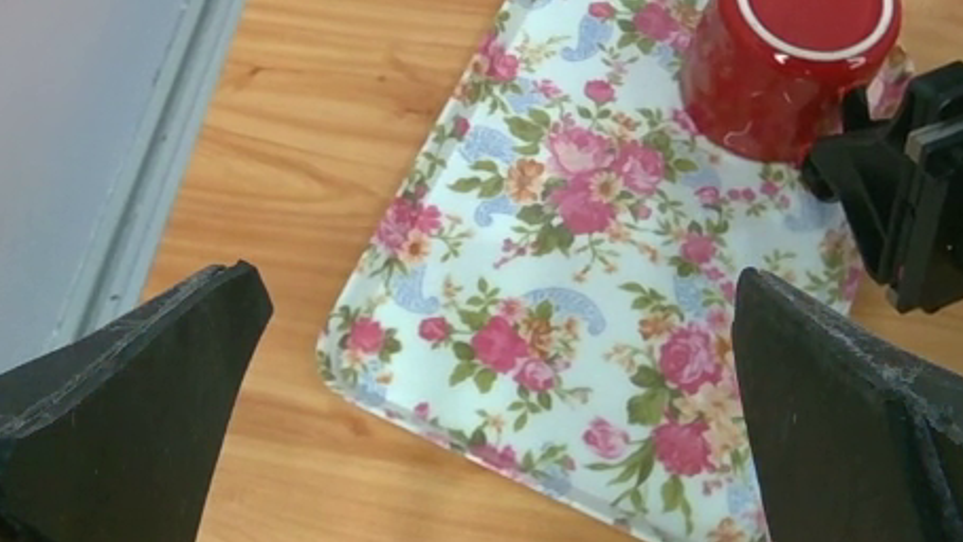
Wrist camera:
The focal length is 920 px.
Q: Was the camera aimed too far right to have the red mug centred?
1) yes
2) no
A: 2)
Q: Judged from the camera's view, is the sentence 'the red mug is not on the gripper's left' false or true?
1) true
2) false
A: 1)
